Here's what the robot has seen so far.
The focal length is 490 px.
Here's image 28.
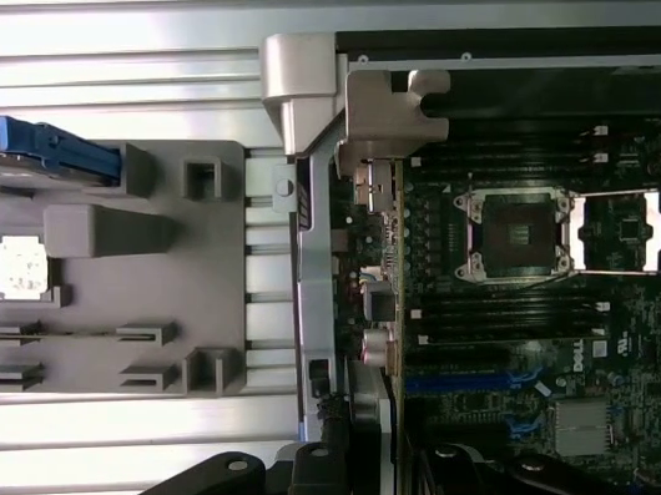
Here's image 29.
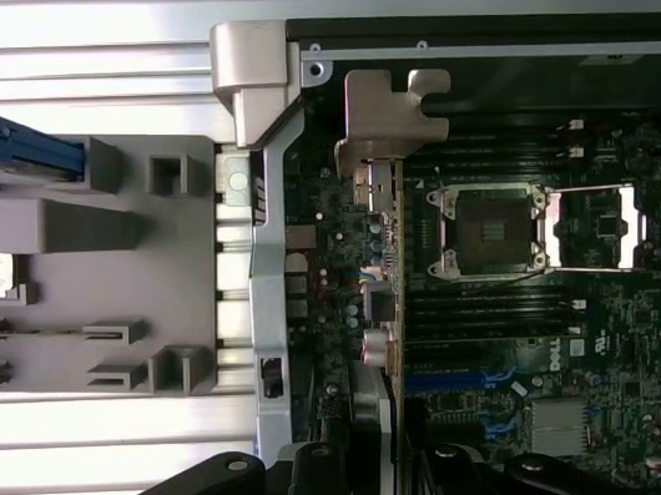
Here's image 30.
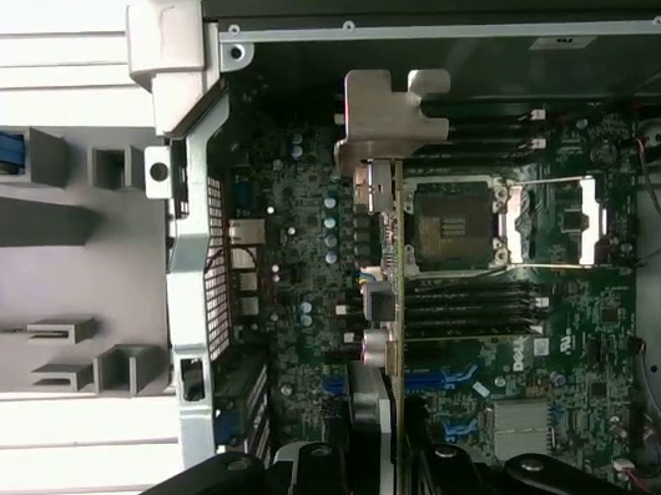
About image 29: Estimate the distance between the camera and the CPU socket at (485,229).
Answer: 37.8 centimeters.
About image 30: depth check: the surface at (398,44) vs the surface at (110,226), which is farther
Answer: The surface at (110,226).
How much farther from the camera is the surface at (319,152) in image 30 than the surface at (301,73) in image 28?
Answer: 12.9 centimeters.
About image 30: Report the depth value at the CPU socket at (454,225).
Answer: 36.5 centimeters.
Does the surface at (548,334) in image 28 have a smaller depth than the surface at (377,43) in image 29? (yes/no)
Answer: No.
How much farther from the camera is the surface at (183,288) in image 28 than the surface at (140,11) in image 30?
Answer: 18.7 centimeters.
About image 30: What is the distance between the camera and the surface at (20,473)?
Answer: 39.6 centimeters.
